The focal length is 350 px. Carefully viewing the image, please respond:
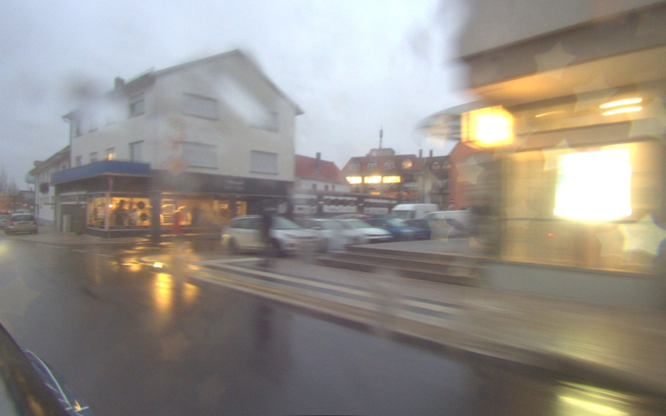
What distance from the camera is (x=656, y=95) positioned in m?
5.41

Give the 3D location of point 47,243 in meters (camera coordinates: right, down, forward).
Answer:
(-15.77, 1.98, 19.42)

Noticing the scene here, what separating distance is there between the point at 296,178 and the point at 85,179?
1582cm

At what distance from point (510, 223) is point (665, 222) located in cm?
218

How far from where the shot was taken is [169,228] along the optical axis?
78.7ft

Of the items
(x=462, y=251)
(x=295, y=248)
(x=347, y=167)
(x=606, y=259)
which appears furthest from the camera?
(x=347, y=167)

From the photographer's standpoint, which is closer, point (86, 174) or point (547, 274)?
point (547, 274)

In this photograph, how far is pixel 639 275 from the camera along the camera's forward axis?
549cm

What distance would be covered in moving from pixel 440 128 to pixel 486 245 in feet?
12.3

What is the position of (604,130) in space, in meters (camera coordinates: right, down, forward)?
(4.66, -1.25, 5.83)

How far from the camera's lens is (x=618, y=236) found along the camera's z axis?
602 centimetres

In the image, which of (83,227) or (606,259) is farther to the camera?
(83,227)

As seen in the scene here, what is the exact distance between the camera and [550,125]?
6.36 metres

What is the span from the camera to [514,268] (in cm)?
665

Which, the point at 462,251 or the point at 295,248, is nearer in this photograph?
the point at 462,251

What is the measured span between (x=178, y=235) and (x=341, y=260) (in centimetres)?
1656

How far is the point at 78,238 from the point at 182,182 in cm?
699

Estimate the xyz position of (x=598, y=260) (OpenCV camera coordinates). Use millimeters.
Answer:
(4623, 896, 5919)

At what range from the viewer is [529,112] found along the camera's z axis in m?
6.84

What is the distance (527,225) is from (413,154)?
233ft

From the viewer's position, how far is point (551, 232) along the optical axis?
636 centimetres

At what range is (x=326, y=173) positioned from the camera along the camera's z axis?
6389cm

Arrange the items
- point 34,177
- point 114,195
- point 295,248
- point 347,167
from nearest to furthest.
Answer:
point 295,248 → point 114,195 → point 34,177 → point 347,167
